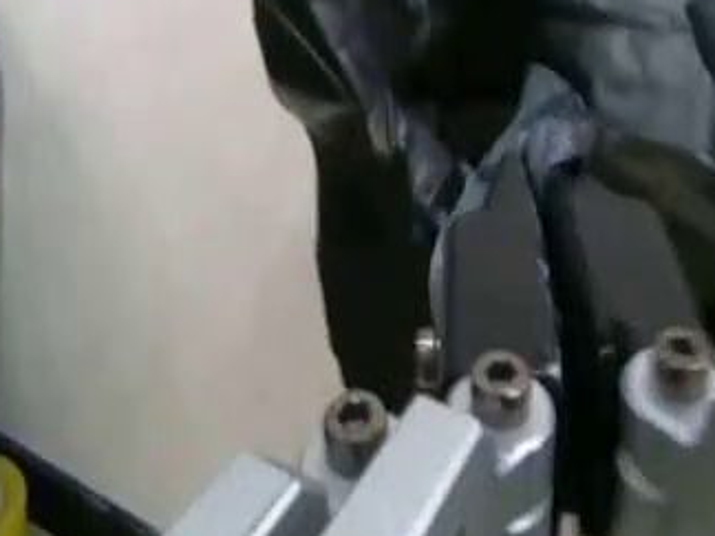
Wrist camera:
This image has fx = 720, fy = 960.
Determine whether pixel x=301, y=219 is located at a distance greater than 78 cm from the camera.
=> no
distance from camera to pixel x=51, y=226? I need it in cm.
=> 71.0 cm
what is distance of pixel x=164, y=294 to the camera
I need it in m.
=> 0.656 m
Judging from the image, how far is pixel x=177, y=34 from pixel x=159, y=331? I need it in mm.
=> 199 mm
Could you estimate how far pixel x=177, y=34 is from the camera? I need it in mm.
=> 598 mm
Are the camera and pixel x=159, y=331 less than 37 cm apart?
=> no
